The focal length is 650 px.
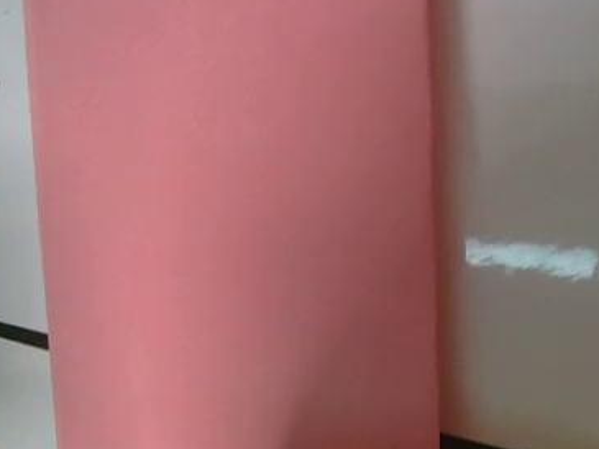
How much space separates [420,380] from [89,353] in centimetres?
7.6

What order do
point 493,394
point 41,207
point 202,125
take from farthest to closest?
point 41,207 > point 202,125 > point 493,394

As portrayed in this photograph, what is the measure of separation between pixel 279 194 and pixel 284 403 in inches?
1.40

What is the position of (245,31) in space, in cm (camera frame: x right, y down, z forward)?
(-0.9, -3.2, 11.2)

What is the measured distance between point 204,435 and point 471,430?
5.3cm

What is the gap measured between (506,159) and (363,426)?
0.152ft

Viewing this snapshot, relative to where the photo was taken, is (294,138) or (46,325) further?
(46,325)

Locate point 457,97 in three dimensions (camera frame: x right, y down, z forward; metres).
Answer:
(0.022, -0.018, 0.091)

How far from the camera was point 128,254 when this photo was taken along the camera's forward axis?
129 millimetres

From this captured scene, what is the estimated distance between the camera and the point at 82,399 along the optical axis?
0.457 feet

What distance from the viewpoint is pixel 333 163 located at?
0.337ft

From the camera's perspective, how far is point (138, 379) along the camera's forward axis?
129 mm

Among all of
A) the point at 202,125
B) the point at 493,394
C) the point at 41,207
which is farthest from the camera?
the point at 41,207

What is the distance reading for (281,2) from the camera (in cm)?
10.8

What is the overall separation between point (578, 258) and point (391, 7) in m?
0.045

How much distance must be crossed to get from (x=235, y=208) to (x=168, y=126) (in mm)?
22

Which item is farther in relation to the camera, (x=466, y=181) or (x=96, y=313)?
(x=96, y=313)

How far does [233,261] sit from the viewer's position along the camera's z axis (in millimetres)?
114

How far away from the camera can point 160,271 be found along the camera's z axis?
12.5 cm

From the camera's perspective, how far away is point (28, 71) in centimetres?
14.5

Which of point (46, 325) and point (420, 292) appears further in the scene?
point (46, 325)

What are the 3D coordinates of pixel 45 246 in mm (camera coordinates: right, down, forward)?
(-56, 5, 144)

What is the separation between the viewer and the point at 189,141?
0.392 feet
